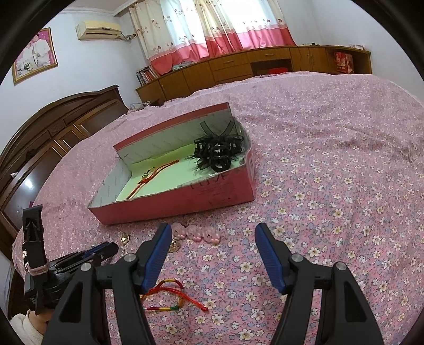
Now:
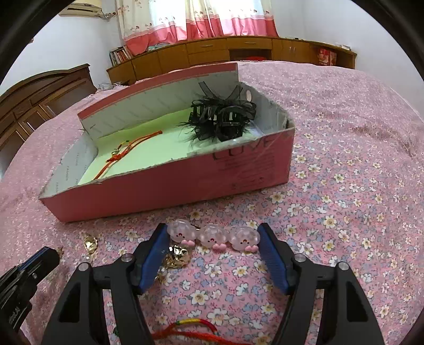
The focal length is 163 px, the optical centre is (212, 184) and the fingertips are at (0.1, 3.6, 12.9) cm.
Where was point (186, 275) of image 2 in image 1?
[177, 257]
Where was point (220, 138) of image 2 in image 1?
[213, 168]
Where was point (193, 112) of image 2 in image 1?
[196, 148]
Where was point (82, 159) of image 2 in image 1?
[119, 180]
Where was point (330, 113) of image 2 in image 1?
[318, 132]
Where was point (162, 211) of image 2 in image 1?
[171, 218]
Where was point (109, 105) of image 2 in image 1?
[137, 140]
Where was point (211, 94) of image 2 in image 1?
[209, 132]
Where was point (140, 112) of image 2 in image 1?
[161, 145]
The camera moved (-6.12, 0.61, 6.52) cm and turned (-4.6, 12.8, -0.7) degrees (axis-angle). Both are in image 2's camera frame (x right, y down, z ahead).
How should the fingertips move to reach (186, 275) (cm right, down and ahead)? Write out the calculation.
Match in image 1: (177, 257)
Lens distortion: large, but it has little effect on this depth
With the camera's turn undone = (177, 257) rotated by (4.6, -12.8, 0.7) degrees = (137, 246)
Shift in x = 137 - 186 = -49 px
Pixels from centre = 137 - 212 = -75 px
Depth = (focal length · move right - pixels from centre · move ahead) / shift = (163 · (-6.12) - (-75) · 6.52) / (-49) = (-997.56 - (-489)) / (-49) = -508.56 / (-49) = 10.4 cm
Right of the camera ≈ -1.9 cm
Down from the camera ≈ 6.6 cm
Offset = (right, down, depth) - fingertips = (-1.9, 6.6, 10.4) - (0.1, 3.6, 12.9) = (-2.0, 3.0, -2.5) cm
Between the fingers? no
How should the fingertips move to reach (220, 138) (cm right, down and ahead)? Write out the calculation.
Match in image 1: (213, 168)
Lens distortion: small
With the camera's turn undone = (213, 168) rotated by (4.6, -12.8, 0.7) degrees = (176, 154)
Shift in x = 176 - 220 = -44 px
Pixels from centre = 176 - 212 = -36 px
Depth = (focal length · move right - pixels from centre · move ahead) / shift = (163 · (-6.12) - (-36) · 6.52) / (-44) = (-997.56 - (-234.72)) / (-44) = -762.84 / (-44) = 17.3 cm
Right of the camera = (x - centre x) · depth / focal length = (220 - 212) · 17.3 / 163 = 0.8 cm
Down from the camera = (y - centre y) · depth / focal length = (138 - 184) · 17.3 / 163 = -4.9 cm
Offset = (right, down, depth) - fingertips = (0.8, -4.9, 17.3) - (0.1, 3.6, 12.9) = (0.7, -8.5, 4.4) cm
Between the fingers? no
